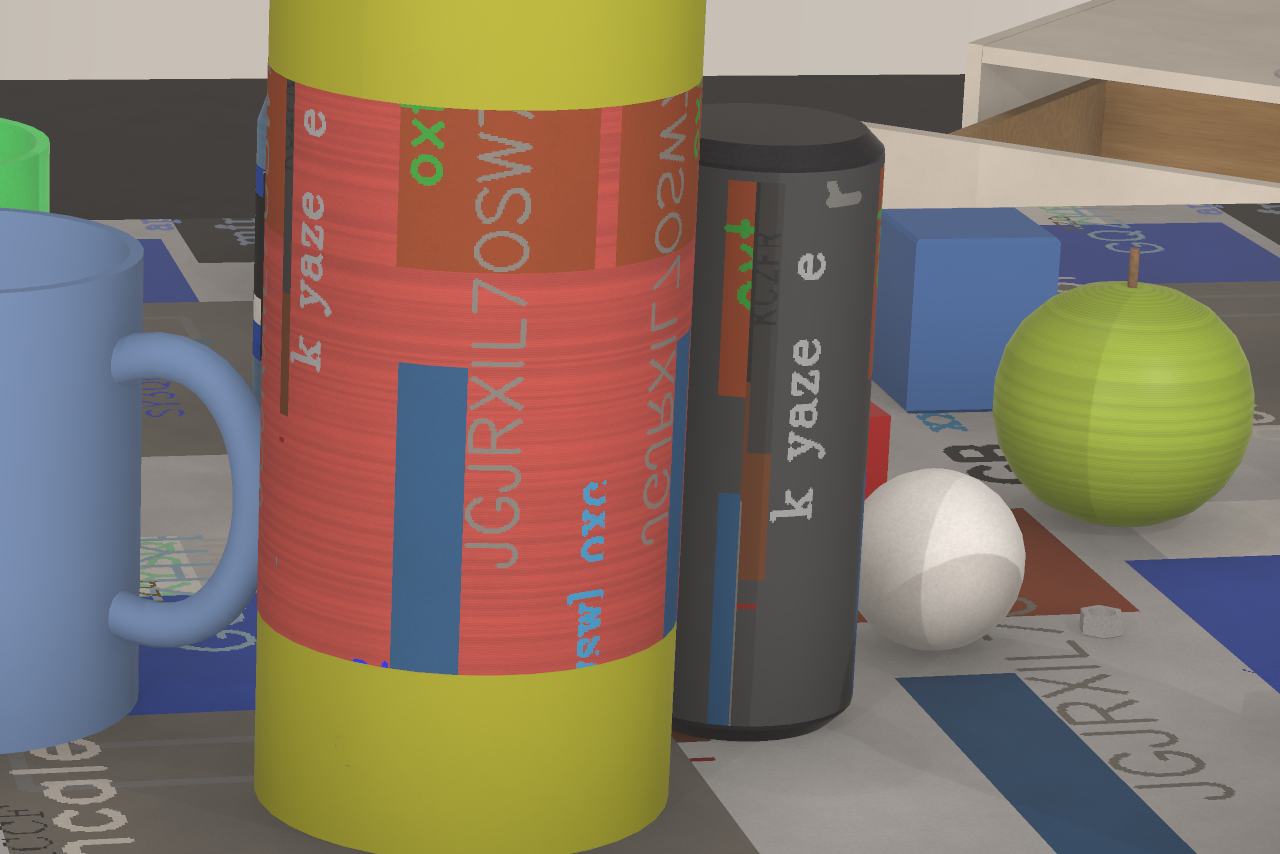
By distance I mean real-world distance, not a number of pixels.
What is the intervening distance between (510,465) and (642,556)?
40mm

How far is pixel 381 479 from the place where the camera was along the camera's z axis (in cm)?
84.3

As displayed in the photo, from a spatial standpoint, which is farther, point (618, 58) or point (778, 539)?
point (778, 539)

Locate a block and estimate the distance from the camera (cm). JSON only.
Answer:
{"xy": [955, 301], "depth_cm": 119.9}

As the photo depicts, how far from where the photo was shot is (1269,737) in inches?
37.61

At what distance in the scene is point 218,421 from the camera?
2.958ft

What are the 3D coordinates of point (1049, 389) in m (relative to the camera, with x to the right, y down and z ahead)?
(0.104, -0.010, 1.081)

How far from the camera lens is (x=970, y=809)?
90.3cm

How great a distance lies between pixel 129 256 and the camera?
918 millimetres

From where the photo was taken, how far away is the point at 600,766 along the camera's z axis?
0.867 m

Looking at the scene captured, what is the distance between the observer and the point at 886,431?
1.084 metres

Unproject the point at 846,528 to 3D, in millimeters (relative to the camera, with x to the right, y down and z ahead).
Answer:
(45, 22, 932)

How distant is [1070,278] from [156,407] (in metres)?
0.338

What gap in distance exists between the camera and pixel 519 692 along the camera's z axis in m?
0.853

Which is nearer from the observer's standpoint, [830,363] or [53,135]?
[830,363]

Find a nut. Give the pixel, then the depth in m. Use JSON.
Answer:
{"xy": [1101, 622], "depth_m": 1.017}

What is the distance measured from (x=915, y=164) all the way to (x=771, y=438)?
1.035 metres

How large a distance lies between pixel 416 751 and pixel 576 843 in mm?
40

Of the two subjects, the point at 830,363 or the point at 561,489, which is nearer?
the point at 561,489
